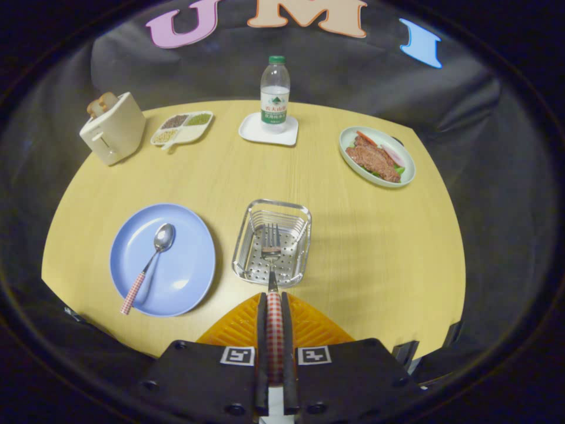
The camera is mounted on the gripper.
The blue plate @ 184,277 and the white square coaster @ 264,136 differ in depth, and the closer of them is the blue plate.
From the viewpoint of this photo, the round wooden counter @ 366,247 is 304 millimetres away.
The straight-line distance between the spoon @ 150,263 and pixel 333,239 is 317 millimetres.
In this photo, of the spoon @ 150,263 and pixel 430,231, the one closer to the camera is the spoon @ 150,263.
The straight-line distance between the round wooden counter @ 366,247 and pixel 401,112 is 624 millimetres.
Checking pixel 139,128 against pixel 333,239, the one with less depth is pixel 333,239.
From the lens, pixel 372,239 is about 312 millimetres away.
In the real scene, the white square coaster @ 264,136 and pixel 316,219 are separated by 255 millimetres, point to point.
